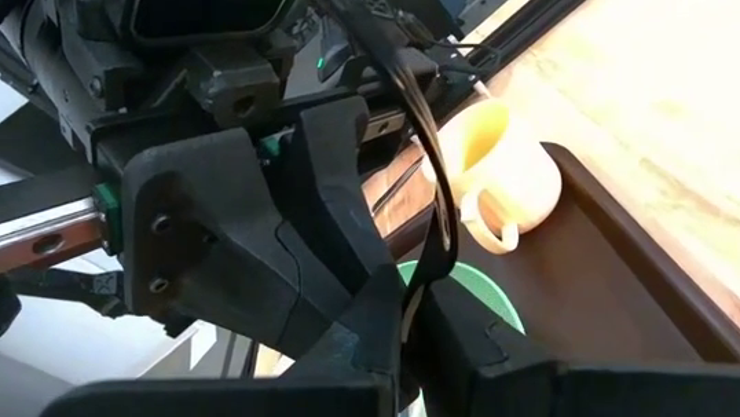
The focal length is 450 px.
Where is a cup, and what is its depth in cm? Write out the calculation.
Pixel: (504, 174)
Opposite edges: (454, 118), (533, 226)
Size in pixels = √((533 − 454)² + (226 − 118)²) = 134 px
Physical size ≈ 10.5 cm
Depth = focal length × physical size / size in pixels = 450 × 10.5 / 134 = 35.3 cm
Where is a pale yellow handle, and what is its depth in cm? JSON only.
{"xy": [499, 245], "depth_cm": 33.7}
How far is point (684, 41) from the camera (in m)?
0.366
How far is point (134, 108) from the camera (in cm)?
11.6
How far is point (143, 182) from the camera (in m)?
0.095
